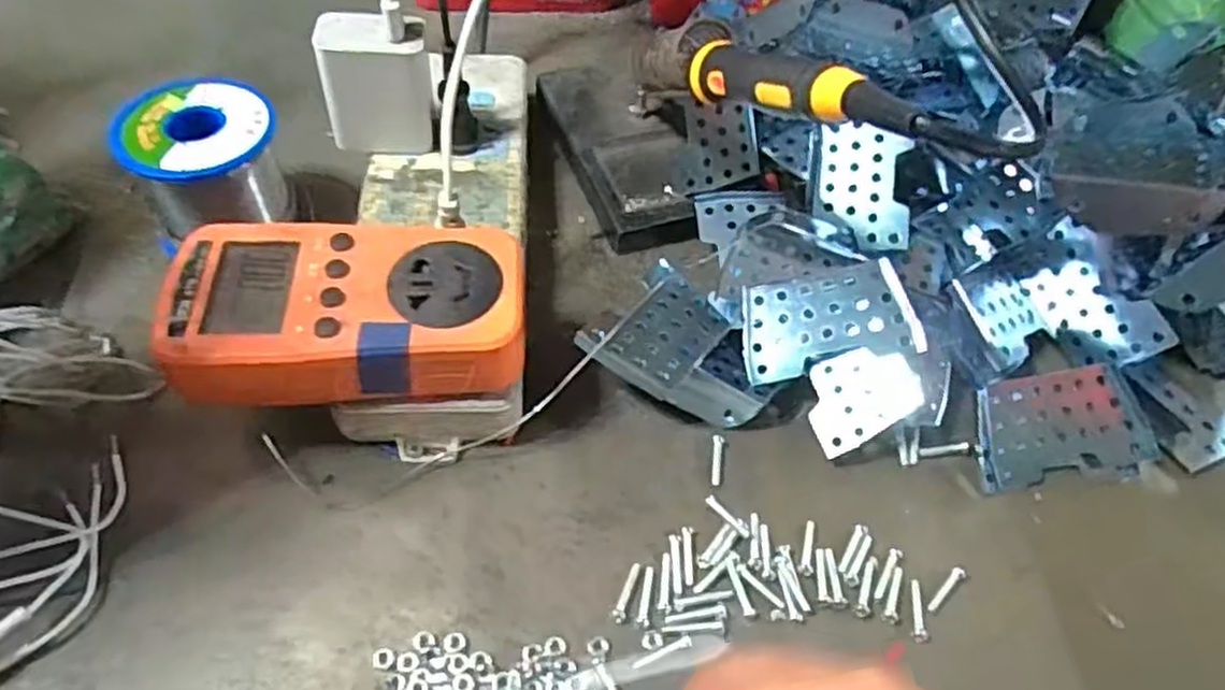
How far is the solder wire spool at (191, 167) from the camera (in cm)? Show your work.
Opposite edges: (112, 157), (275, 109)
True span ~ 7.9 cm
Span in the image = sqrt((275 - 112)**2 + (157 - 109)**2) = 170 px
Focal length ~ 800 px
Distance = focal length * true span / span in the image = 800 * 7.9 / 170 = 37.2 cm
